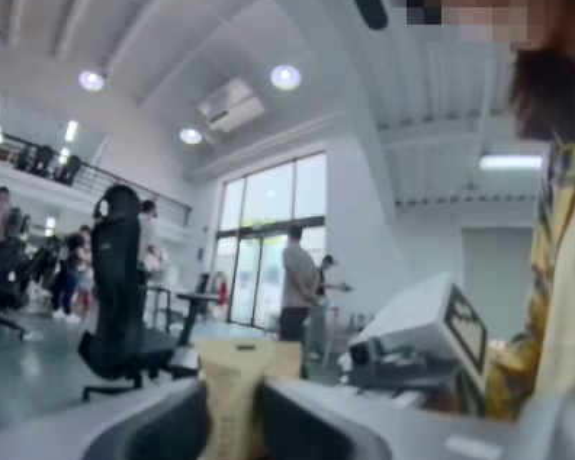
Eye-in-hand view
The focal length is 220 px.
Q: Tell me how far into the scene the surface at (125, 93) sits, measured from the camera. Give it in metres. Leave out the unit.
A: 4.686
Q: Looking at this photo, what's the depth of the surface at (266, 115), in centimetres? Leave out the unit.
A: 559.7
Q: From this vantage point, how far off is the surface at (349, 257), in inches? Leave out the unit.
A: 160.1
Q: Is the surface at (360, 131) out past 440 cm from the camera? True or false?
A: False
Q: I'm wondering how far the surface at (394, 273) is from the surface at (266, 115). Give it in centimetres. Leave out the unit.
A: 476.0
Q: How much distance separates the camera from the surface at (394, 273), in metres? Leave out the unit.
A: 3.627
